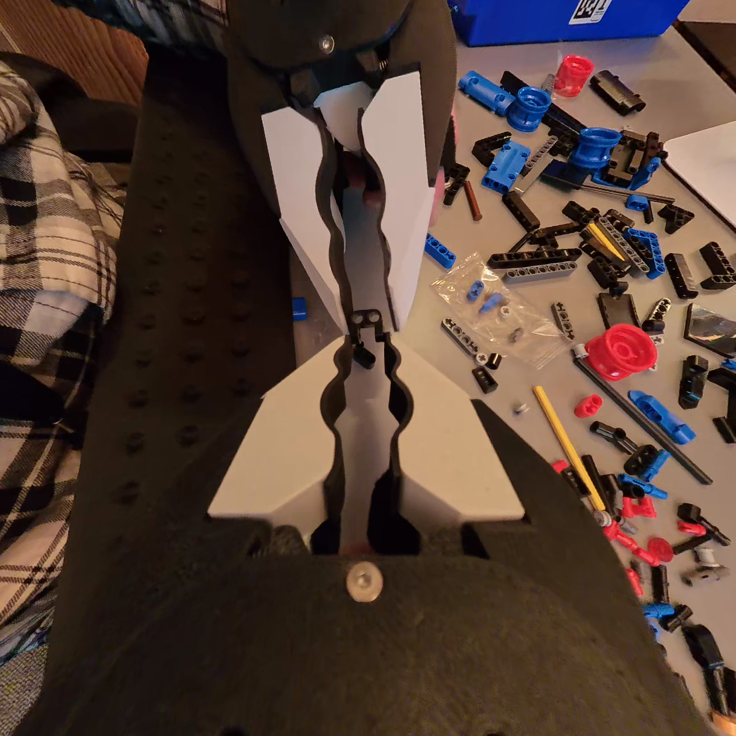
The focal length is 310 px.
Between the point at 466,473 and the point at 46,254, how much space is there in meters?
0.176

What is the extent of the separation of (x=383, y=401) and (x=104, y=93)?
28.56 inches

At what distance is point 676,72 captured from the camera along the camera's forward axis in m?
0.349

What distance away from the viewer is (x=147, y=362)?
0.515ft

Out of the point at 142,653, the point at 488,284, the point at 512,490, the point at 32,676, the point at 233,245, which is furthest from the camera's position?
the point at 32,676

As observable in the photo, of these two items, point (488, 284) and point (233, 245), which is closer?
point (233, 245)

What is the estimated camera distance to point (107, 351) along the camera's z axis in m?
0.157

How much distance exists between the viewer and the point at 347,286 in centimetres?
15.0

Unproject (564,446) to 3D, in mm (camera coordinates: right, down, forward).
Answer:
(112, 45, 176)

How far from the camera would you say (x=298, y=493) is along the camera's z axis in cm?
6.7

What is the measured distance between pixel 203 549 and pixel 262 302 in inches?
5.57

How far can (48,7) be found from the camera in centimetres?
41.9

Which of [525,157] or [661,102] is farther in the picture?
[661,102]

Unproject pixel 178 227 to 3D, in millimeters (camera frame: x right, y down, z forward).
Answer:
(-116, -86, 189)

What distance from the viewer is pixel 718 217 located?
0.263 meters

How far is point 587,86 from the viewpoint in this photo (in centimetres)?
32.3

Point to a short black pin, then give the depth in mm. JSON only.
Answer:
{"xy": [364, 356], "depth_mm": 182}
